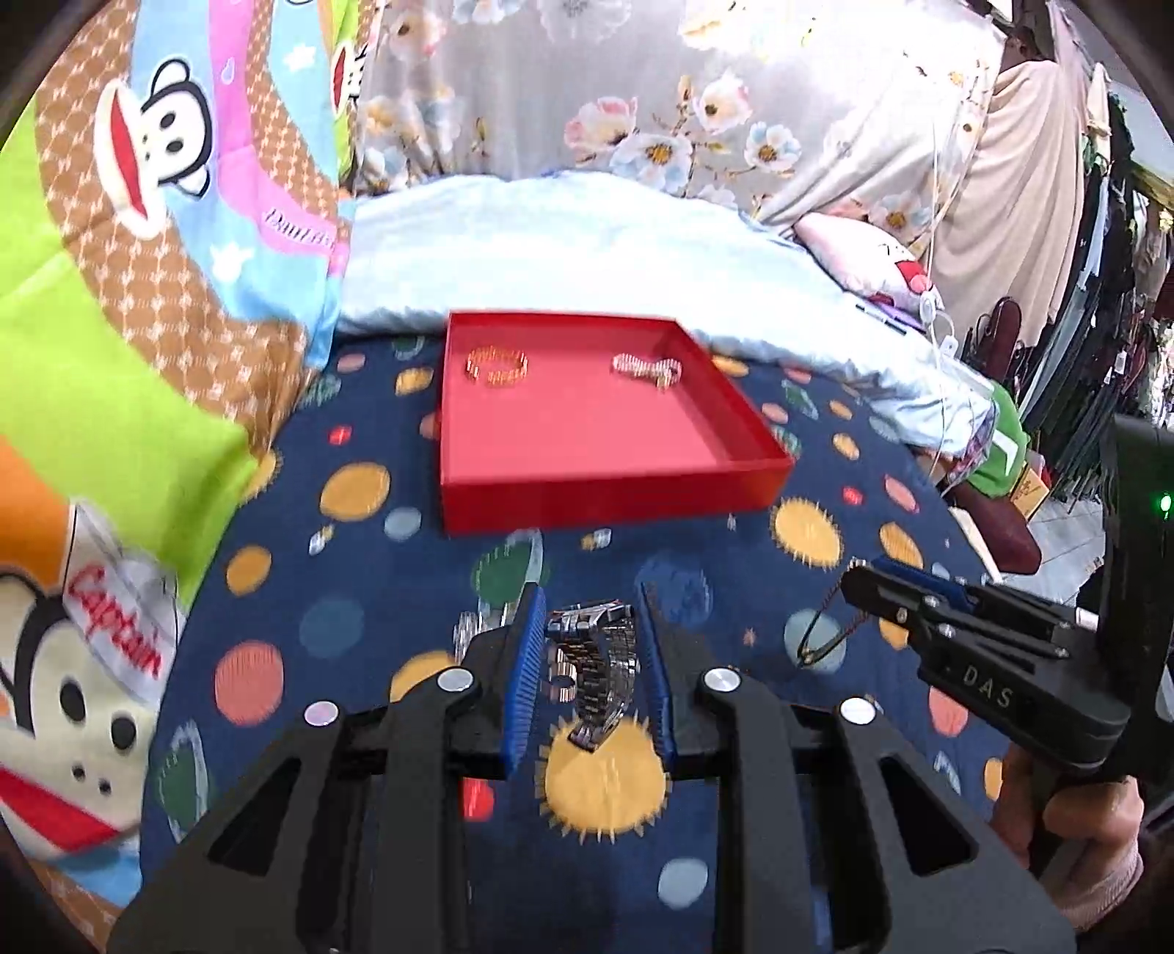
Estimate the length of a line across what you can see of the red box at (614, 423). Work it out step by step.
Actual span ~ 25.9 cm
Opposite edges: (441, 423), (764, 423)
Apparent span = 764 - 441 = 323 px
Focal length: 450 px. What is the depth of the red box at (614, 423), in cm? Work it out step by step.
Distance from the camera = focal length * actual span / apparent span = 450 * 25.9 / 323 = 36.1 cm
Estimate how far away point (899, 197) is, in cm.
89.8
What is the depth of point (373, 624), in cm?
21.7
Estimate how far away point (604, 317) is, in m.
0.440
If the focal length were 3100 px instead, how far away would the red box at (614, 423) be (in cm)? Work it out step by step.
Distance from the camera = focal length * actual span / apparent span = 3100 * 25.9 / 323 = 248.6 cm
